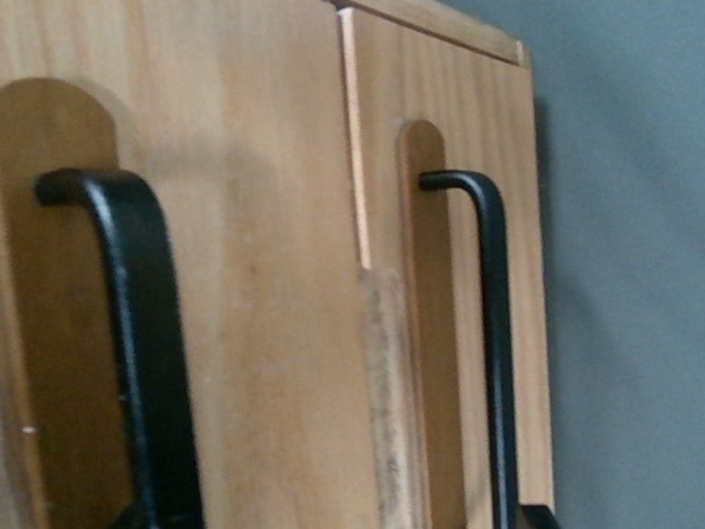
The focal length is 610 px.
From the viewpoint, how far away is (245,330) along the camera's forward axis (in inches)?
7.13

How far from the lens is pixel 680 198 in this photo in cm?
31.3

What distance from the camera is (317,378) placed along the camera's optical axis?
0.204 meters

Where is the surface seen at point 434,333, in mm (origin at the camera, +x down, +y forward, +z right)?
(29, 251, 34)

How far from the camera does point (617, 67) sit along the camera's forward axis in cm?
32.6

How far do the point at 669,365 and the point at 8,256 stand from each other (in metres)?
0.319

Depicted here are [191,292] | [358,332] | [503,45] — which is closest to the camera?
[191,292]

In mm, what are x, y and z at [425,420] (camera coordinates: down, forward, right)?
(65, 246, 30)

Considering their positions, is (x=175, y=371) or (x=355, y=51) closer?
(x=175, y=371)

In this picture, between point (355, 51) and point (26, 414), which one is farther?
point (355, 51)

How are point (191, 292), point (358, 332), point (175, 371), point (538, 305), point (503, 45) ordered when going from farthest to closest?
point (538, 305) → point (503, 45) → point (358, 332) → point (191, 292) → point (175, 371)

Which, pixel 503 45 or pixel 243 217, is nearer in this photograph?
pixel 243 217

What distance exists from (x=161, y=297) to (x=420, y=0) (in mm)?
196

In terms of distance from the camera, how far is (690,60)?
0.996 ft

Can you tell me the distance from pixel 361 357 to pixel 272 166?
0.252 feet

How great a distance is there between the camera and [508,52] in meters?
0.327

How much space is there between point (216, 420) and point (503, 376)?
12.0 cm

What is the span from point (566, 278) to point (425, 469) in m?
0.166

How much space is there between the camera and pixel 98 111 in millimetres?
147

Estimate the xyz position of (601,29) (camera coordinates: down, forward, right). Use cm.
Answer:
(-12.6, 33.0, 13.4)

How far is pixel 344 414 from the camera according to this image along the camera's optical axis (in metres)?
0.214

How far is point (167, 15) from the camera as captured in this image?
0.166 meters

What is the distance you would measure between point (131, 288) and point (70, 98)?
0.055 m
